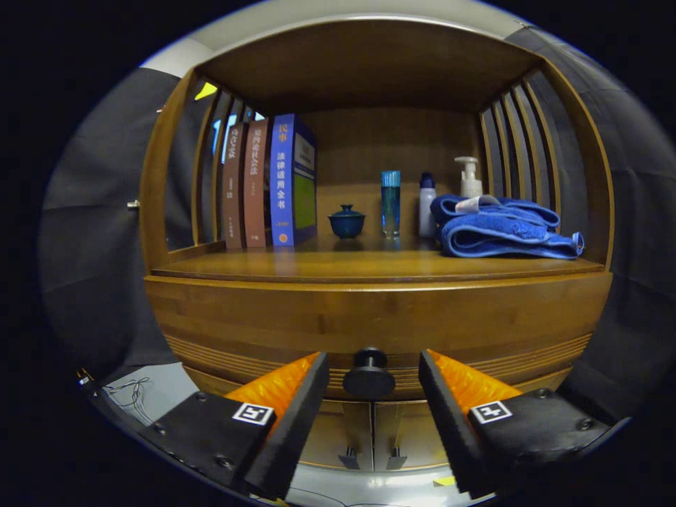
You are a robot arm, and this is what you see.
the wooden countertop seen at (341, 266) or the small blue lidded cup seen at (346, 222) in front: wooden countertop
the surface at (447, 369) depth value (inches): 4.1
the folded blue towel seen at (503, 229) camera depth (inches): 7.5
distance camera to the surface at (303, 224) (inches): 17.1
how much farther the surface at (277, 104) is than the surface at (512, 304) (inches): 11.0
